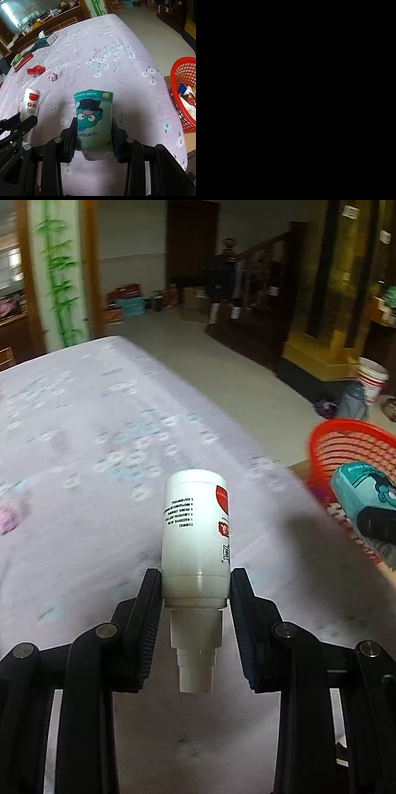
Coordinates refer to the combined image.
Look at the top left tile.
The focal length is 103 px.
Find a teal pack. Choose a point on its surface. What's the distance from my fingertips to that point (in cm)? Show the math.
Where the fingertips would meet: at (93, 121), depth ~ 12.9 cm
Teal pack: at (94, 115), depth ~ 10.4 cm
Forward = object depth - fingertip depth = 10.4 - 12.9 = -2.5 cm
Right of the fingertips ~ 0.1 cm
Down from the fingertips ~ -1.4 cm
Straight-line distance = sqrt(forward**2 + right**2 + down**2) = sqrt((-2.5)**2 + 0.1**2 + (-1.4)**2) = 2.9 cm
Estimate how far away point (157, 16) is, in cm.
184.6
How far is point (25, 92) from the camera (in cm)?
15.0
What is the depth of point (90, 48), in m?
0.368
